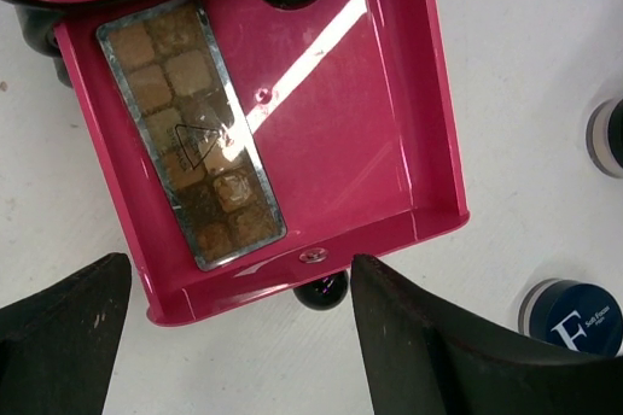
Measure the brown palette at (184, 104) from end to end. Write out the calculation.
Real size ≈ 12.6 cm
Edge pixels: (145, 11), (246, 252)
Size in pixels = √((246 - 145)² + (252 - 11)²) = 261 px
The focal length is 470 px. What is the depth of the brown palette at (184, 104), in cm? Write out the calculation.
Depth = focal length × real size / size in pixels = 470 × 12.6 / 261 = 22.7 cm
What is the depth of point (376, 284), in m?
0.12
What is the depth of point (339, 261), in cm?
23.6
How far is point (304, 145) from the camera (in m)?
0.25
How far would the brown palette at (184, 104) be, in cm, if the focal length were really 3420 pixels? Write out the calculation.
Depth = focal length × real size / size in pixels = 3420 × 12.6 / 261 = 165.1 cm
